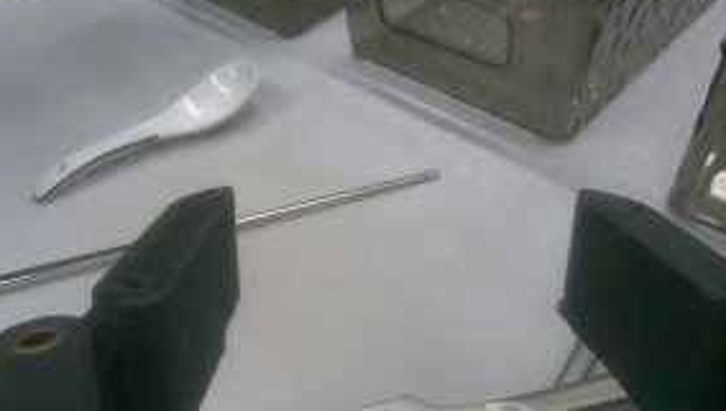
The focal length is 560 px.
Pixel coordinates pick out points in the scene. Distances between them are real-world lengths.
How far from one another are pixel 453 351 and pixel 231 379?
0.269 feet

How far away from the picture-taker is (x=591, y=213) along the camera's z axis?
0.308 feet

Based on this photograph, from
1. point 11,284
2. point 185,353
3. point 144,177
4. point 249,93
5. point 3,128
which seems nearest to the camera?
point 185,353

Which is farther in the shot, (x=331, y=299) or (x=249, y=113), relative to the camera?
(x=249, y=113)

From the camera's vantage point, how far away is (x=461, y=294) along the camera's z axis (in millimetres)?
221

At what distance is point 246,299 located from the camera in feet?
0.751

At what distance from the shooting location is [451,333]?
0.210 metres

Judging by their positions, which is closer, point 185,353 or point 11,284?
point 185,353

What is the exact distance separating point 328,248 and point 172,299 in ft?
0.573

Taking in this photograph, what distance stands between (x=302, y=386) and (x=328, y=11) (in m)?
0.268

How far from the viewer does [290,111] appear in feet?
1.034

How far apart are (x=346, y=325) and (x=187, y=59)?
0.236 meters

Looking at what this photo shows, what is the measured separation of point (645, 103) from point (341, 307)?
7.63 inches

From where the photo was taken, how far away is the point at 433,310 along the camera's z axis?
0.217 metres

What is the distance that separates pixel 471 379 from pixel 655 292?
0.416 ft

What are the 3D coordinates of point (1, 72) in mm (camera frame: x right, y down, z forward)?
(-253, -93, 378)

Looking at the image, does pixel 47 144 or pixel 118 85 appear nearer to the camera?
pixel 47 144

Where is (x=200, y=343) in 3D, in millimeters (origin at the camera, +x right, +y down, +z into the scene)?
(-24, 20, 81)

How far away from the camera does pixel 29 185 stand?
0.961ft

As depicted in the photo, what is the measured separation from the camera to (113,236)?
0.261m

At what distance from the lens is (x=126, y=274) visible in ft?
0.234

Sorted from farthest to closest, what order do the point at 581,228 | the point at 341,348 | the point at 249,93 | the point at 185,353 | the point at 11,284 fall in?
the point at 249,93 > the point at 11,284 > the point at 341,348 > the point at 581,228 > the point at 185,353

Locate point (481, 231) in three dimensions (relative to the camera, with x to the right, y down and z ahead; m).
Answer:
(0.051, 0.011, 0.242)
